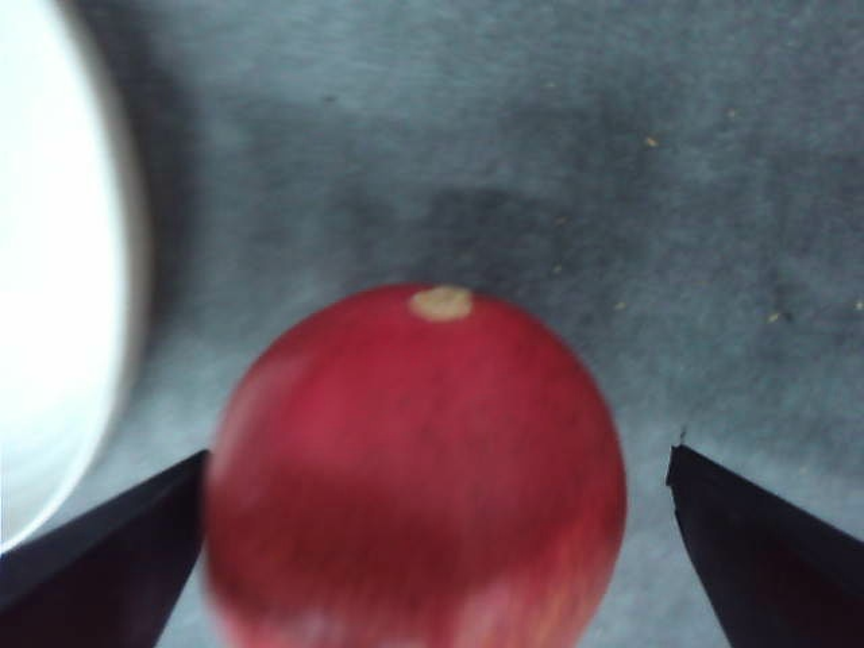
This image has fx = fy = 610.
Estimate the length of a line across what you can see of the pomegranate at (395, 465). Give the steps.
Physical span ≈ 6.9 cm
Edge pixels: (208, 465), (624, 465)
Apparent span = 624 - 208 = 416 px
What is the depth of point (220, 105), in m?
0.154
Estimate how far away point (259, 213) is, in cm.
15.8
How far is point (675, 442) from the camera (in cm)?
14.2
